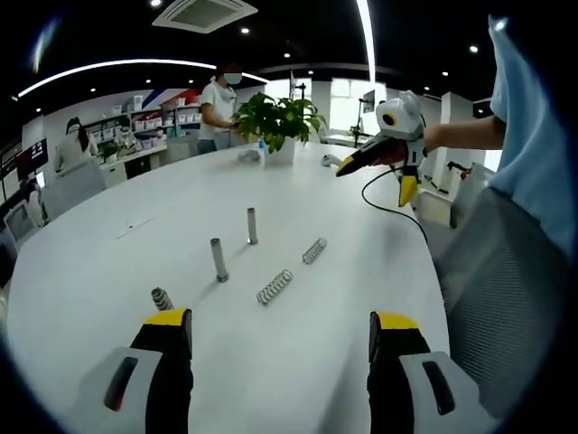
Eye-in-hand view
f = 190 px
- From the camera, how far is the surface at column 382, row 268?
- Roughly 9.7 inches from the viewpoint.
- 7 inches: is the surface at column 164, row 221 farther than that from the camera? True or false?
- true
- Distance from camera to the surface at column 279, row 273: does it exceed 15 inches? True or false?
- false
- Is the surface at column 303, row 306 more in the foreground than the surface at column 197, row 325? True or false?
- false
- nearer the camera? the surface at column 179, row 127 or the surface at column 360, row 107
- The surface at column 360, row 107, it seems.
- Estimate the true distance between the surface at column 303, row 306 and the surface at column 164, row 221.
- Looks like 13.3 inches.
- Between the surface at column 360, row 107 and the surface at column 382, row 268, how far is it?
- 120.4 inches or so.
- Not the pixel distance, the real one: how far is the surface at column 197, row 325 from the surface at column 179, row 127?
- approx 179.4 inches
